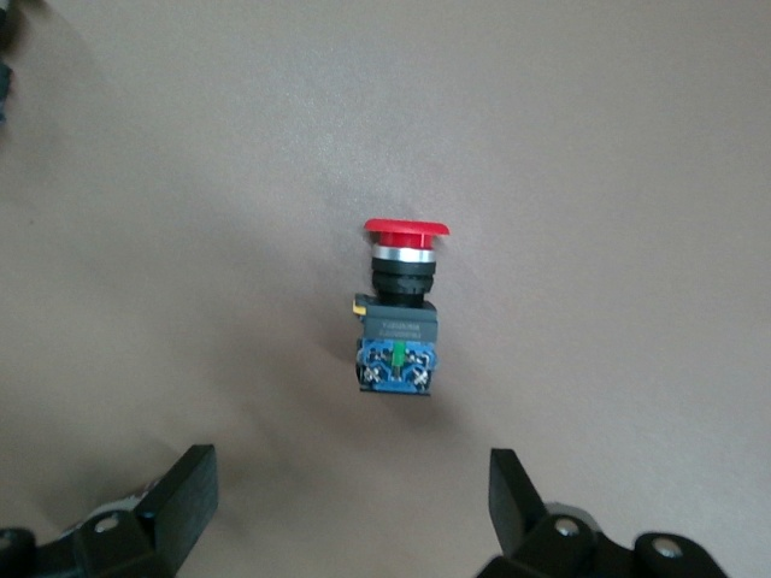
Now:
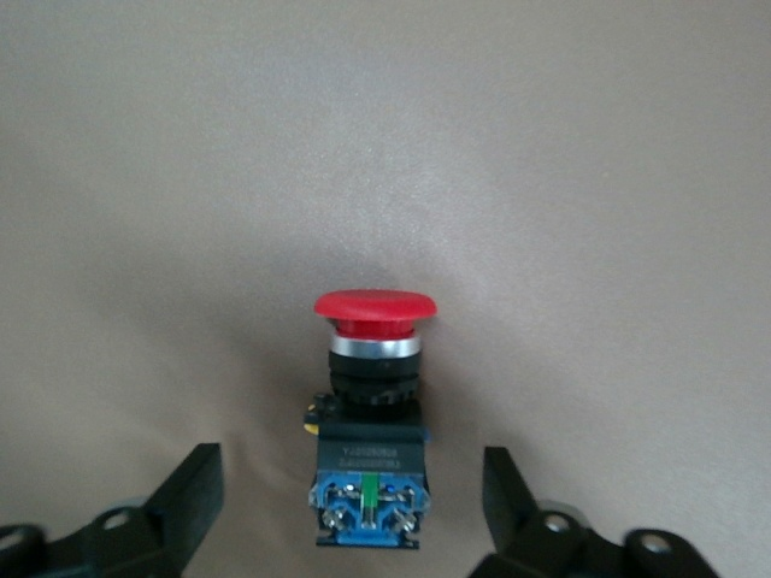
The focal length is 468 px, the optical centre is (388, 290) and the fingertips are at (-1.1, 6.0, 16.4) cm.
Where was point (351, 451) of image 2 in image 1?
[388, 325]
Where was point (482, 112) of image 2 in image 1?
[485, 96]
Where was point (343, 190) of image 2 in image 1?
[382, 147]
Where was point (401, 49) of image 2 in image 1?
[429, 45]
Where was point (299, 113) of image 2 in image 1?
[352, 87]
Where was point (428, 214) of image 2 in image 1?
[442, 168]
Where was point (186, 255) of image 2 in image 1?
[264, 187]
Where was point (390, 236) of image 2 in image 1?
[414, 183]
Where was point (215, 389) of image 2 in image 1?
[282, 290]
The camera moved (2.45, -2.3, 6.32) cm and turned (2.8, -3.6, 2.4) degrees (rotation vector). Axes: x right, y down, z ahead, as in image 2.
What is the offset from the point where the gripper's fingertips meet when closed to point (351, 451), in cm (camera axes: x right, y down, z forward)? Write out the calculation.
Same point in image 1: (388, 325)
Lens distortion: small
Corrected for the turn = (388, 325) rotated by (-2.8, 3.6, -2.4) degrees = (419, 348)
Disparity in y = 348 - 451 = -103 px
Pixels from centre = 348 - 290 = 58 px
Depth = (focal length * move down - pixels from centre * move ahead) / disparity = (468 * (-2.3) - 58 * 6.32) / (-103) = (-1076.4 - 366.56) / (-103) = -1442.96 / (-103) = 14.0 cm
Right of the camera = (x - centre x) * depth / focal length = (351 - 388) * 14.0 / 468 = -1.1 cm
Down from the camera = (y - centre y) * depth / focal length = (451 - 290) * 14.0 / 468 = 4.8 cm
From the fingertips = (right, down, depth) - fingertips = (-1.1, 4.8, 14.0) - (-1.1, 6.0, 16.4) = (0.0, -1.2, -2.4) cm
Would closing now pinch that exact spot? maybe
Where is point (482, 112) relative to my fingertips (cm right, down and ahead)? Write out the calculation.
Same point in image 1: (485, 96)
Lens distortion: small
Corrected for the turn = (485, 96) rotated by (-2.8, 3.6, -2.4) degrees = (506, 115)
Disparity in x = 506 - 482 = 24 px
Pixels from centre = 506 - 388 = 118 px
Depth = (focal length * move right - pixels from centre * move ahead) / disparity = (468 * 2.45 - 118 * 6.32) / 24 = (1146.6 - 745.76) / 24 = 400.84 / 24 = 16.7 cm
Right of the camera = (x - centre x) * depth / focal length = (482 - 388) * 16.7 / 468 = 3.4 cm
Down from the camera = (y - centre y) * depth / focal length = (112 - 290) * 16.7 / 468 = -6.4 cm
From the fingertips = (right, down, depth) - fingertips = (3.4, -6.4, 16.7) - (-1.1, 6.0, 16.4) = (4.5, -12.4, 0.3) cm
Would closing now pinch that exact spot? no
